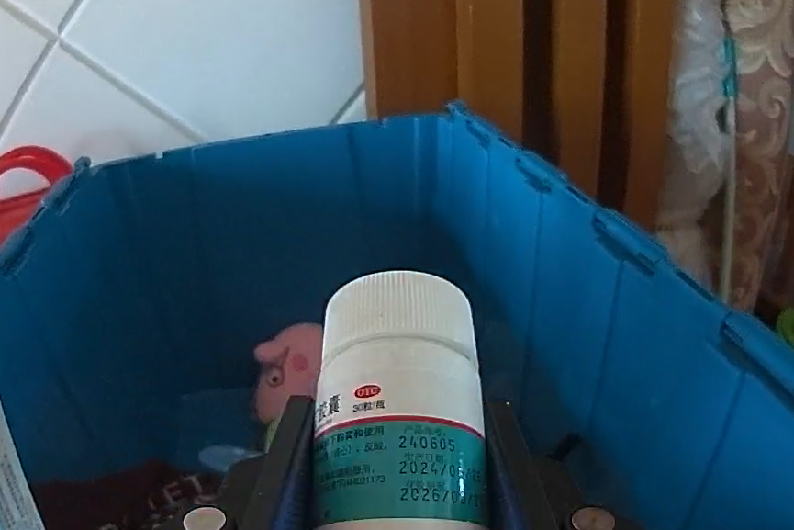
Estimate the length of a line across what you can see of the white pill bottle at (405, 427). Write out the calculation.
Physical size ≈ 3.1 cm
Edge pixels: (315, 427), (483, 427)
Size in pixels = 483 - 315 = 168 px
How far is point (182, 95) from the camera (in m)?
0.733
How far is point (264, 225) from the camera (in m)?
0.574
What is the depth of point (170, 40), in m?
0.693
